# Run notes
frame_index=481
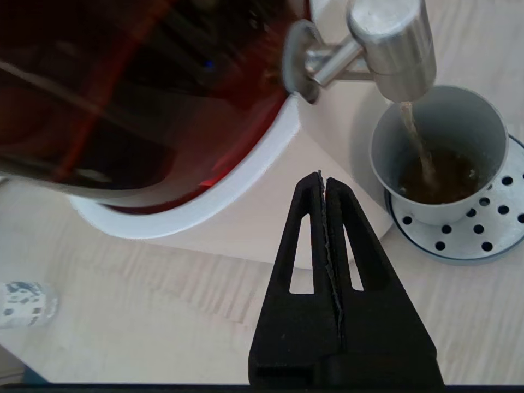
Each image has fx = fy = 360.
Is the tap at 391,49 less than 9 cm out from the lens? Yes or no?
No
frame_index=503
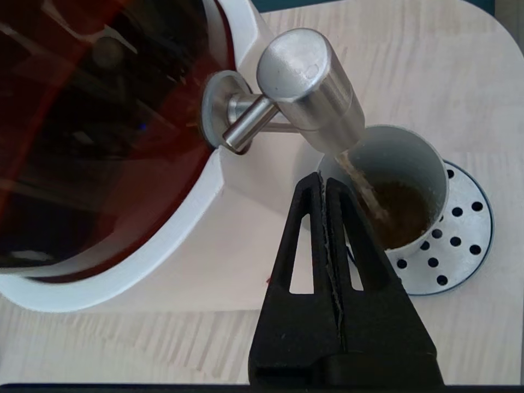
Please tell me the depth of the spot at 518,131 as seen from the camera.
The camera is 30.5 cm from the spot at 518,131.
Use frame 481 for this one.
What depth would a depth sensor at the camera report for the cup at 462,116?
That's 21.9 cm.
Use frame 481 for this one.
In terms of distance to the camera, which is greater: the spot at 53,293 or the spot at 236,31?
That's the spot at 53,293.
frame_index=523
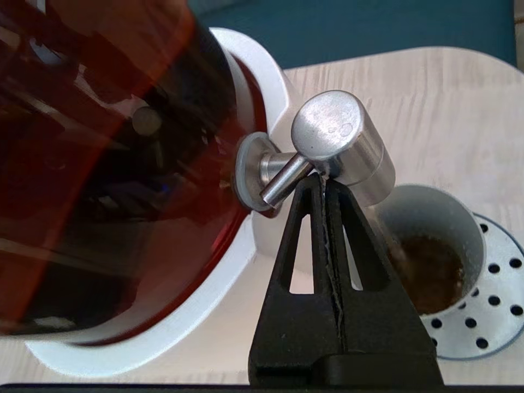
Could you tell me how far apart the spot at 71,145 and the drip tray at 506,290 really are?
Around 28.2 cm, point to point.
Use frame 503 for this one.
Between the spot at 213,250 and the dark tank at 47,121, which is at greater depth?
The spot at 213,250, I'd say.
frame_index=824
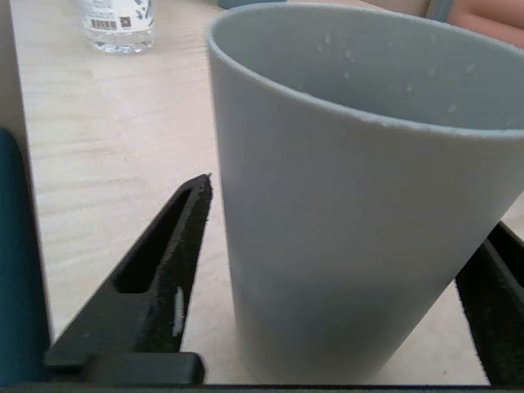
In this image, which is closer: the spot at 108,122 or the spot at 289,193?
The spot at 289,193 is closer to the camera.
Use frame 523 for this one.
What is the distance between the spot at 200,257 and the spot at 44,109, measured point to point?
About 7.4 cm.
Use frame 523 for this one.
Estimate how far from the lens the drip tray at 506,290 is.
Its depth is about 24.2 cm.
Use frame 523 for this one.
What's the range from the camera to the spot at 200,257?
14.6 cm, roughly.
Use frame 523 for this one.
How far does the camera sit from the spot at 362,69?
It's about 43.8 cm away.
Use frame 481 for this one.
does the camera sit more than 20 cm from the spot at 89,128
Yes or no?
No
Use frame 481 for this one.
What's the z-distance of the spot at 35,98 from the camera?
About 11.5 cm from the camera.
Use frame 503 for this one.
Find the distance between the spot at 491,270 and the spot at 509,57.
Straight line: 20.6 cm.
